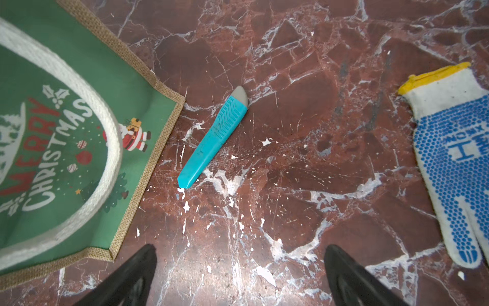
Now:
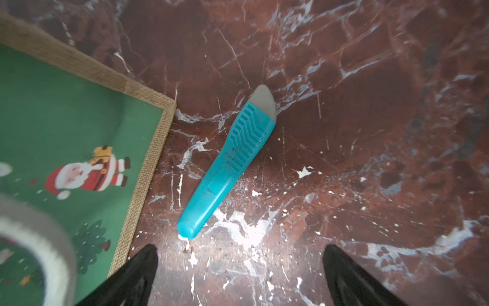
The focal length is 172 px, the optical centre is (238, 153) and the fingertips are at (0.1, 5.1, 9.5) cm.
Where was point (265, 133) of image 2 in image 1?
[240, 114]
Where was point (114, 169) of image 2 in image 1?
[140, 138]
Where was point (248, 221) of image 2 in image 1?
[227, 177]
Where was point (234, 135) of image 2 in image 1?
[220, 115]
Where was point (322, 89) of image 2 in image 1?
[278, 90]
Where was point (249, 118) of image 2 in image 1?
[230, 105]
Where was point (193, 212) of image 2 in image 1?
[189, 168]
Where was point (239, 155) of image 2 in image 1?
[222, 128]
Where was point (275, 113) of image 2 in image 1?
[247, 103]
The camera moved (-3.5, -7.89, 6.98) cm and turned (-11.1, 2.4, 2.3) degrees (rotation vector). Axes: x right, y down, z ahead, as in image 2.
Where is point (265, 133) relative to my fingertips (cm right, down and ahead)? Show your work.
Same point in image 1: (240, 114)
Lens distortion: small
Corrected for the turn = (240, 114) rotated by (11.1, -2.4, -2.3) degrees = (230, 77)
Disparity in y = 77 - 133 = -56 px
Pixels from centre = 77 - 153 = -76 px
Depth = (focal length × move down - pixels from centre × move ahead) / disparity = (172 × (-7.89) - (-76) × 6.98) / (-56) = (-1357.08 - (-530.48)) / (-56) = -826.6 / (-56) = 14.8 cm
Right of the camera = (x - centre x) × depth / focal length = (265 - 238) × 14.8 / 172 = 2.3 cm
Down from the camera = (y - centre y) × depth / focal length = (133 - 153) × 14.8 / 172 = -1.7 cm
From the fingertips = (right, down, depth) - fingertips = (2.3, -1.7, 14.8) - (0.1, 5.1, 9.5) = (2.2, -6.8, 5.3) cm
Between the fingers? no
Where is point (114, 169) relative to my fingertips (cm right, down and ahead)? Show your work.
Same point in image 1: (140, 138)
Lens distortion: small
Corrected for the turn = (140, 138) rotated by (11.1, -2.4, -2.3) degrees = (125, 107)
Disparity in y = 107 - 169 = -62 px
Pixels from centre = 107 - 153 = -46 px
Depth = (focal length × move down - pixels from centre × move ahead) / disparity = (172 × (-7.89) - (-46) × 6.98) / (-62) = (-1357.08 - (-321.08)) / (-62) = -1036 / (-62) = 16.7 cm
Right of the camera ≈ -12.0 cm
Down from the camera ≈ 1.4 cm
From the fingertips = (right, down, depth) - fingertips = (-12.0, 1.4, 16.7) - (0.1, 5.1, 9.5) = (-12.1, -3.7, 7.2) cm
Between the fingers? no
